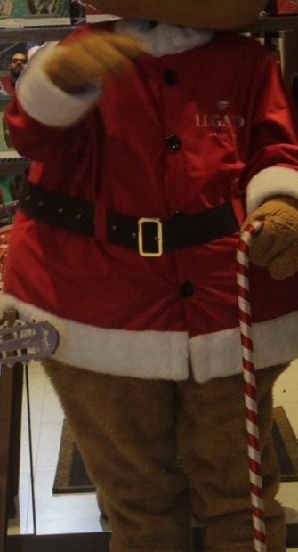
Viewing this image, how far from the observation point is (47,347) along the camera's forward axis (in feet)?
8.47

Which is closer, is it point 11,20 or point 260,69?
point 260,69

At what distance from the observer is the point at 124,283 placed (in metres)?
2.60

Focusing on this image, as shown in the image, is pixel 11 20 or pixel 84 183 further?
pixel 11 20

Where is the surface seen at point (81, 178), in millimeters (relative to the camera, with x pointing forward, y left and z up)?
(2640, 129, 185)

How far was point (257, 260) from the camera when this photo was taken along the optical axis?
8.16ft

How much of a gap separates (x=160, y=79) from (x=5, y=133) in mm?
959

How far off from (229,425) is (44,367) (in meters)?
0.38

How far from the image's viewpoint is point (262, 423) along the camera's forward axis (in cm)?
277

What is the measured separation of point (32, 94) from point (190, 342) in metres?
0.55

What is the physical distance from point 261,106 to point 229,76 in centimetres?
9

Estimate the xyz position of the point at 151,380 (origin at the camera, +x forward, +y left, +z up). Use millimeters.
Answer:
(2671, -5, -197)

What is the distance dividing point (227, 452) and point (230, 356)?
23 cm

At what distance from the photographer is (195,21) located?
99.5 inches

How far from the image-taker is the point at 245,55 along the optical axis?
2.62 m

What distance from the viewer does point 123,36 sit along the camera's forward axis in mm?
2348

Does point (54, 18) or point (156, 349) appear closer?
point (156, 349)

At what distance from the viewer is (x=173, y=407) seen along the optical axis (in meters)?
2.74

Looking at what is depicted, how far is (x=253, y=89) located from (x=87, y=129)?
0.33 metres

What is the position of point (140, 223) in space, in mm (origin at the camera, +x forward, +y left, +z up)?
(2565, 15, 98)

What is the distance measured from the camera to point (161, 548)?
2.81 metres
